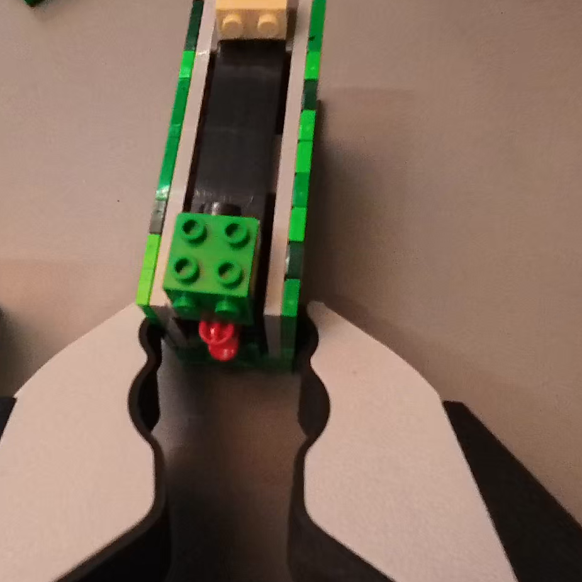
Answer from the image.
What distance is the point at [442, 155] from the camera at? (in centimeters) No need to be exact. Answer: 17
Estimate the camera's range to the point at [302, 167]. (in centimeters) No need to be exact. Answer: 11
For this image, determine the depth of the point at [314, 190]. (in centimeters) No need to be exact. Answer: 17
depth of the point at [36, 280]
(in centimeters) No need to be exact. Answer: 16
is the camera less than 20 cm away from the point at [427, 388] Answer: Yes.
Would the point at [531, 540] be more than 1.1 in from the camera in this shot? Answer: Yes.
